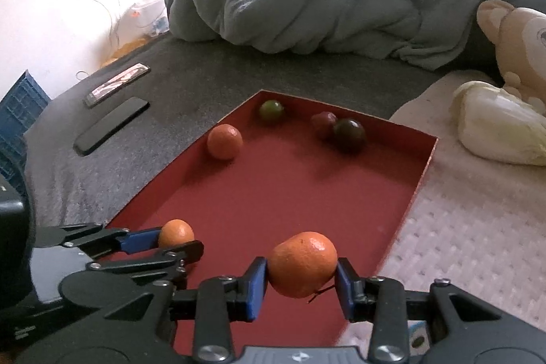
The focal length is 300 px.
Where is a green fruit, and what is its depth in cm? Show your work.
Location: (272, 111)
Opposite edges: (258, 112), (284, 112)
Span in pixels = 284 - 258 = 26 px
Physical span ≈ 3.3 cm
Depth = focal length * physical span / span in pixels = 300 * 3.3 / 26 = 38.1 cm
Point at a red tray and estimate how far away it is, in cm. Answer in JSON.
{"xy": [287, 183], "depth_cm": 30.9}
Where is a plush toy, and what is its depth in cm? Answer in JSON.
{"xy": [540, 61], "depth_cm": 27.1}
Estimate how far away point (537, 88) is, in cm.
29.1
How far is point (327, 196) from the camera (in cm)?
29.3
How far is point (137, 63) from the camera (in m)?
0.597
